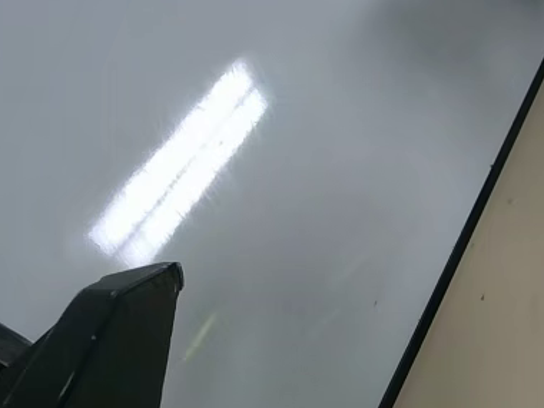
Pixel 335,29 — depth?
~205 millimetres

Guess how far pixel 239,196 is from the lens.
~171 millimetres

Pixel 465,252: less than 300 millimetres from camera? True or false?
True

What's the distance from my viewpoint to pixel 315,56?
~198 millimetres

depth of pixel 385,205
~186 millimetres

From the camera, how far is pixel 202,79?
~181 millimetres

